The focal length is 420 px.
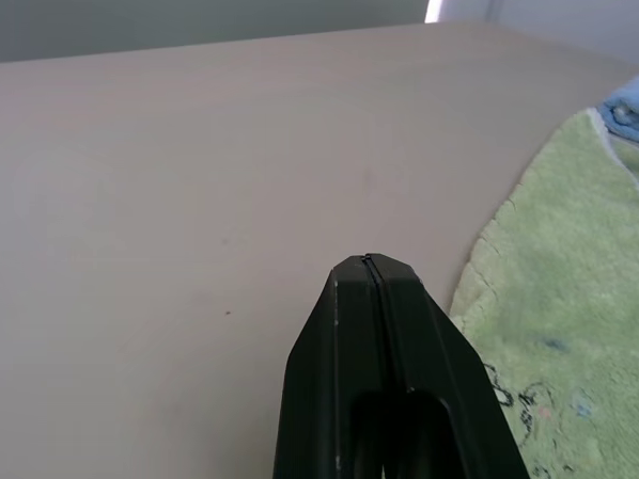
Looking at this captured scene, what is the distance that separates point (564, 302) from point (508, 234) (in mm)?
55

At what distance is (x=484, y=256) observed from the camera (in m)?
0.232

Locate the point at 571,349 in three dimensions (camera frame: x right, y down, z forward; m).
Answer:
(0.112, 0.049, 0.186)

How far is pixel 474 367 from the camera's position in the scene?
2.51 inches

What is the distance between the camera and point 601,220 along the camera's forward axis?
27.2cm

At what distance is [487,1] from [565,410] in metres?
0.939

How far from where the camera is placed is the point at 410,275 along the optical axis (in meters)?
0.078

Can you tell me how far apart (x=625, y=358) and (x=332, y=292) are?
0.587 ft

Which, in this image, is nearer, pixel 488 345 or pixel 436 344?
pixel 436 344

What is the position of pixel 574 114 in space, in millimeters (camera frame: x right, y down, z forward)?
(253, -124, 411)

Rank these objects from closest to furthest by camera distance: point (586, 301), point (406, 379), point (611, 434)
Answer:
point (406, 379), point (611, 434), point (586, 301)

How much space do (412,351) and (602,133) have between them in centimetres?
40.9

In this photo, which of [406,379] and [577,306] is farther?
[577,306]

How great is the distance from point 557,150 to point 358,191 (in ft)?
0.618

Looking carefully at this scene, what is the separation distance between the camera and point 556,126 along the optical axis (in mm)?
405

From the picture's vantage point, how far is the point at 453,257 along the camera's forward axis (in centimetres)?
23.9

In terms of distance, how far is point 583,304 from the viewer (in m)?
0.212

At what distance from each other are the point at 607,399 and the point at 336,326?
159mm

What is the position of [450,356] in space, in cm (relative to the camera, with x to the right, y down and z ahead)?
(2.0, 1.8, 6.4)

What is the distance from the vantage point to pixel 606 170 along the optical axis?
32.6cm

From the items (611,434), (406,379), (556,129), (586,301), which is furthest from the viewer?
(556,129)

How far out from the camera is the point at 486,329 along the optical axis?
0.186 metres

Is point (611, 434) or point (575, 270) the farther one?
point (575, 270)
